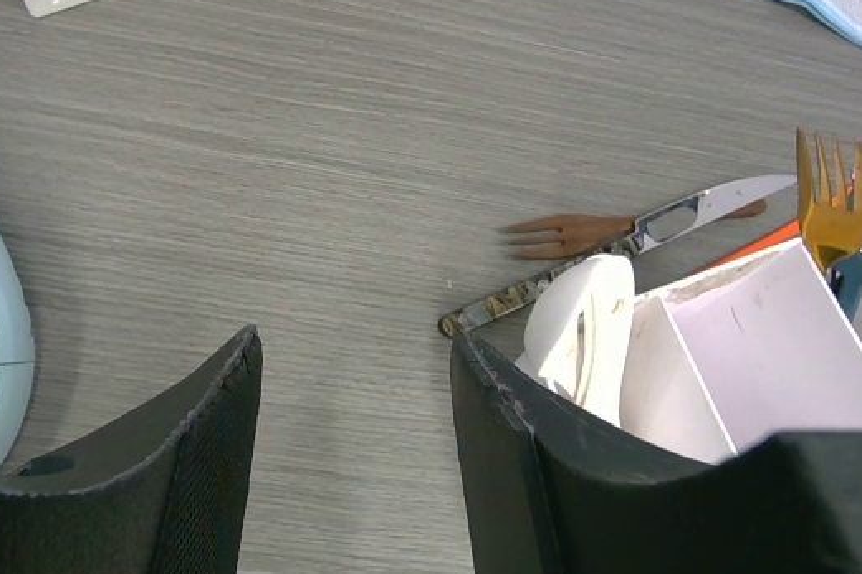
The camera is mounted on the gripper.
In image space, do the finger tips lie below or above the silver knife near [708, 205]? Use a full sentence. The finger tips appear below the silver knife near [708, 205] in the image.
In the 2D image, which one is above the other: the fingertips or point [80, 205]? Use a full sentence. In the 2D image, point [80, 205] is above the fingertips.
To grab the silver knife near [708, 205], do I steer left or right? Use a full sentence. The silver knife is positioned to the gripper's right.
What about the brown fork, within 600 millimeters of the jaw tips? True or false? true
